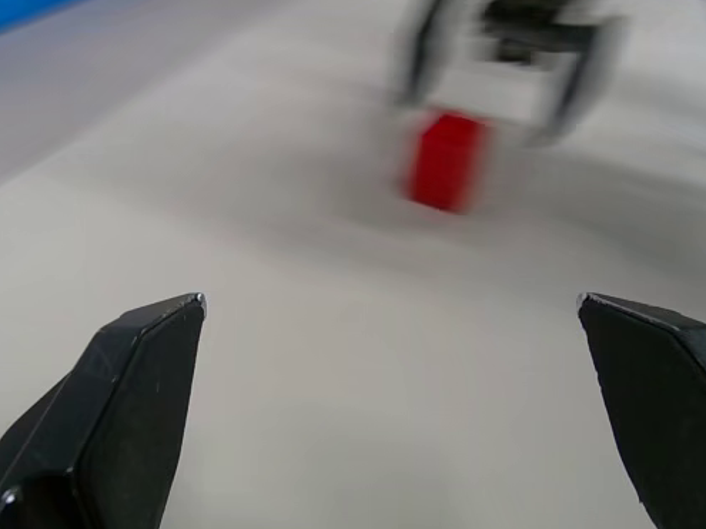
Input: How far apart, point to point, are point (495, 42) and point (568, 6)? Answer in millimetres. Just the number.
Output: 44
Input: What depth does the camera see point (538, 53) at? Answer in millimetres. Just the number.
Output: 293
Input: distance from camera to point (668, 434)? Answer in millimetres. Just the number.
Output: 76
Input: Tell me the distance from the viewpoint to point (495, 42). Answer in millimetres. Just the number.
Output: 310
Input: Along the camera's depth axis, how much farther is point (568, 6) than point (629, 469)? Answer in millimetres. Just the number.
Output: 189
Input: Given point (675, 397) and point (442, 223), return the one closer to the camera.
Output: point (675, 397)
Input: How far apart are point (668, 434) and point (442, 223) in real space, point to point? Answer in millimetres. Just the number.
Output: 201
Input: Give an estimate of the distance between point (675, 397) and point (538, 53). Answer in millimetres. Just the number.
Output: 258
